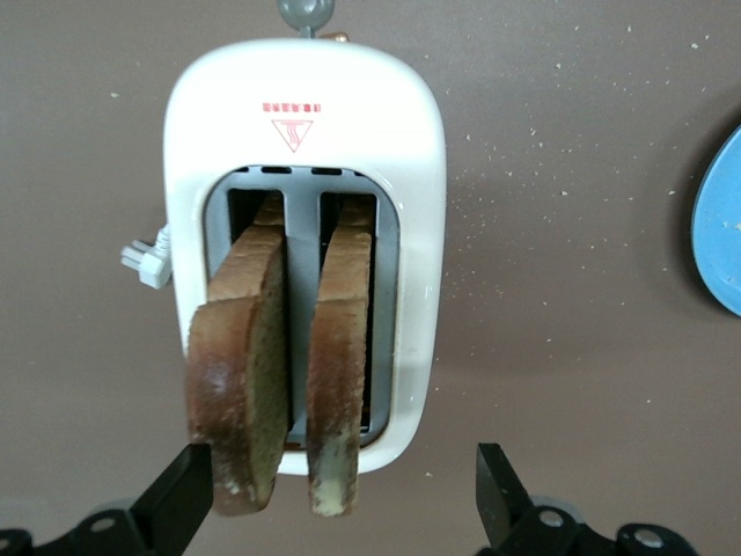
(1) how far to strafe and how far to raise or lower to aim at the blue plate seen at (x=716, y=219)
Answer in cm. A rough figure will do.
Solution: 27 to the right; 10 up
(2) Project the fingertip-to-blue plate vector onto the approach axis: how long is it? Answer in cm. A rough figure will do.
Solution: 19
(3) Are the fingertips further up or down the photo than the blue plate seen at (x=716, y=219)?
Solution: down
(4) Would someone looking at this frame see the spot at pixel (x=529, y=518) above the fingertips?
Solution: no
